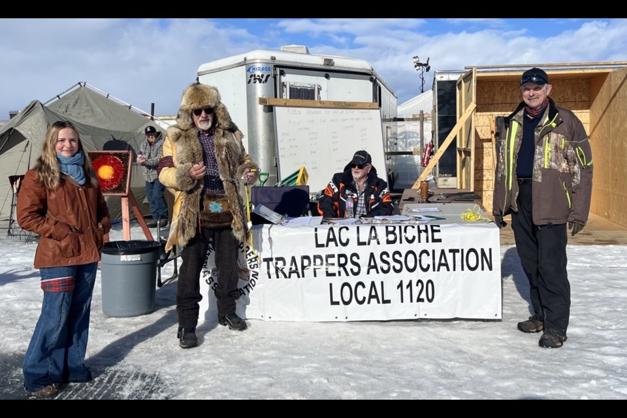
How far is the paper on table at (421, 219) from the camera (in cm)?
530.9
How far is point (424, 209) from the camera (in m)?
5.945
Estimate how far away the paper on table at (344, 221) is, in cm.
534.8
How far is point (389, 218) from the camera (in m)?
5.383
